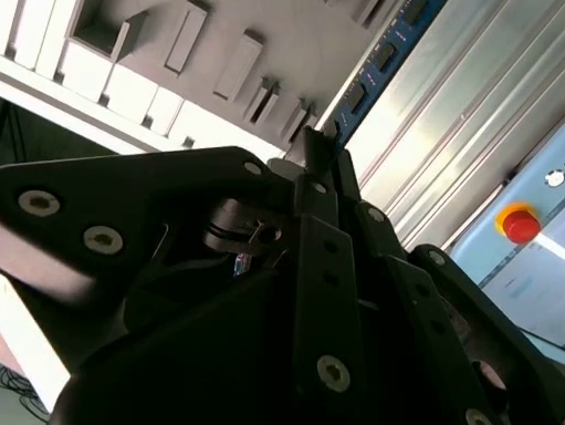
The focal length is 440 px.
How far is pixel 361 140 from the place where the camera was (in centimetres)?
38.8

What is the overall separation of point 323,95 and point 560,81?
0.200 meters

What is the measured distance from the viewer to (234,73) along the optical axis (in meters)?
0.341

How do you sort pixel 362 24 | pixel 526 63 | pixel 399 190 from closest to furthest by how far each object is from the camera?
pixel 362 24, pixel 526 63, pixel 399 190

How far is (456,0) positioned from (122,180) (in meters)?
0.328

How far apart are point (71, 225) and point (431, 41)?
0.339 meters

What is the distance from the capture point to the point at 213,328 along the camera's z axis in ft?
0.239

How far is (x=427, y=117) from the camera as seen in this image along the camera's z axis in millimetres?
376

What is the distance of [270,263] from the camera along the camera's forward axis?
4.19 inches

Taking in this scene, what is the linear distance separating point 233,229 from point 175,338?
0.151ft

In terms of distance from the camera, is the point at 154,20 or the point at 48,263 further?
the point at 154,20

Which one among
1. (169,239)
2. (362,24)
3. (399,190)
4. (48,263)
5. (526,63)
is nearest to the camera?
(48,263)

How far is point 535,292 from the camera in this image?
17.48 inches

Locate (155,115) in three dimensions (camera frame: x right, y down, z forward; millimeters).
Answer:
(-111, -84, 379)

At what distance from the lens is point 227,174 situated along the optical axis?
0.107 m

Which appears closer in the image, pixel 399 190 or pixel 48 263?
pixel 48 263

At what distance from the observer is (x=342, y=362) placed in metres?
0.070

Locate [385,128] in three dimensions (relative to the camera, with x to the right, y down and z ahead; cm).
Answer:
(9.1, -7.4, 38.2)

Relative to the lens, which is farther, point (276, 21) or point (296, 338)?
point (276, 21)

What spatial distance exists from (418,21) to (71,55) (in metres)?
0.311

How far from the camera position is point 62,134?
1209 millimetres

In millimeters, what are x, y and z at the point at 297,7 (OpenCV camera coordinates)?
(12, -154, 322)
